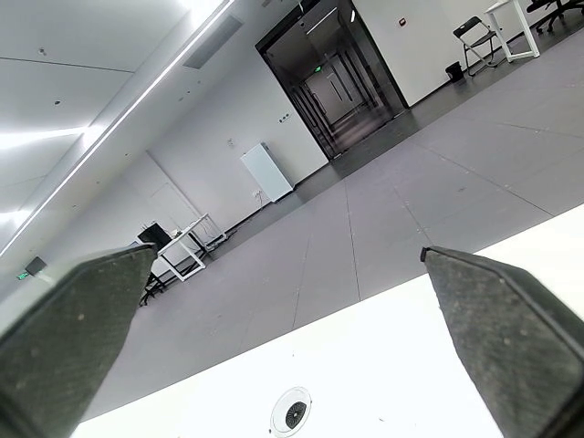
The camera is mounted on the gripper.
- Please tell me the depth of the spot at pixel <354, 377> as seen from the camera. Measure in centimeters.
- 30.9 cm
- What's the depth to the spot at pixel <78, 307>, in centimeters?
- 6.0 cm
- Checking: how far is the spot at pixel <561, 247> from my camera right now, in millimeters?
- 281 mm
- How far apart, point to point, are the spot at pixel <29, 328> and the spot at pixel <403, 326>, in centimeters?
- 34.0 cm
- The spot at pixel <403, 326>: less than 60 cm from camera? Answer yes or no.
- Yes
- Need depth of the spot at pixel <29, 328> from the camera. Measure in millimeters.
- 50 mm
